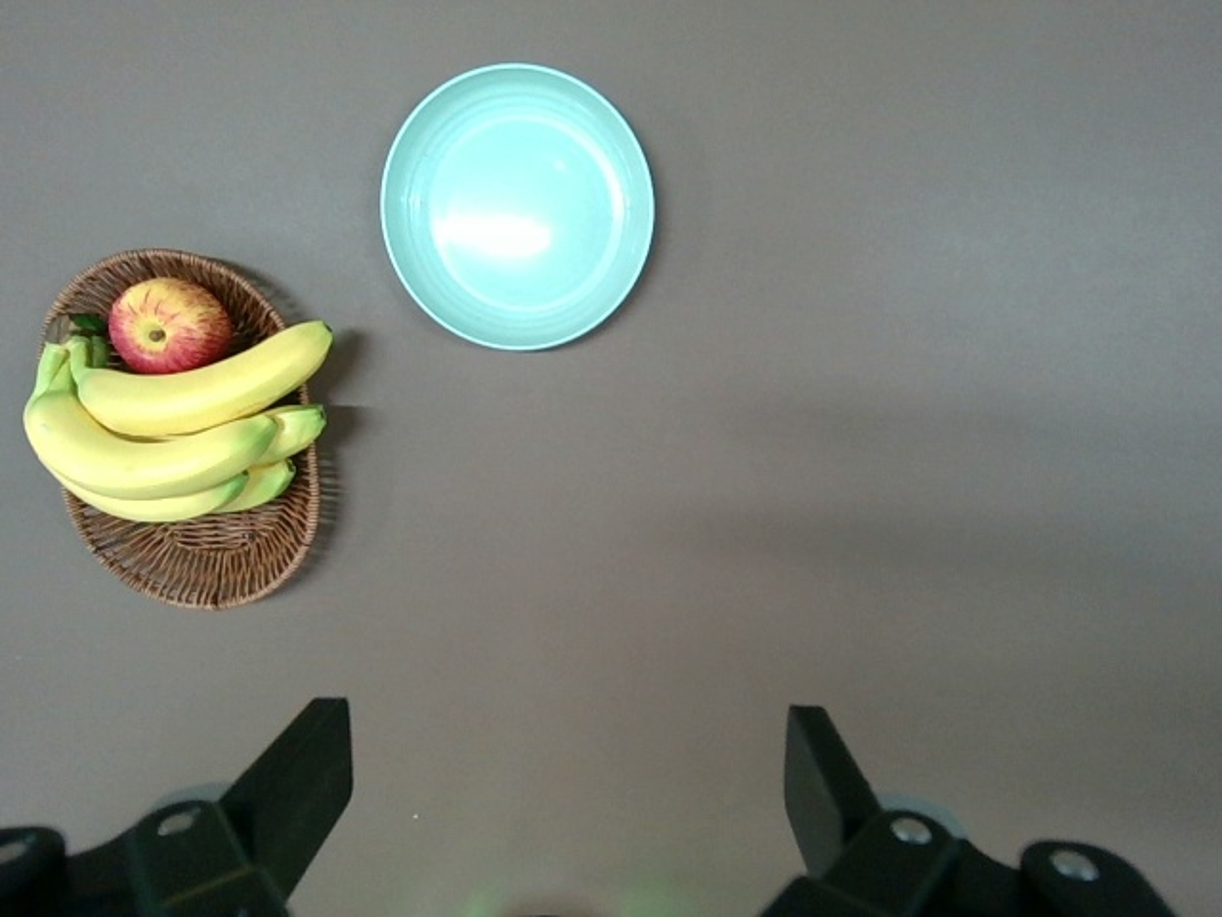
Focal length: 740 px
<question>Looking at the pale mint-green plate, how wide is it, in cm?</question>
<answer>19.9 centimeters</answer>
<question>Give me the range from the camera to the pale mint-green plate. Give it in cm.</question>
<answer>54.9 centimeters</answer>
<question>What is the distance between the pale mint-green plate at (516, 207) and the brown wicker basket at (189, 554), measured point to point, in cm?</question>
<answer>38.6 centimeters</answer>
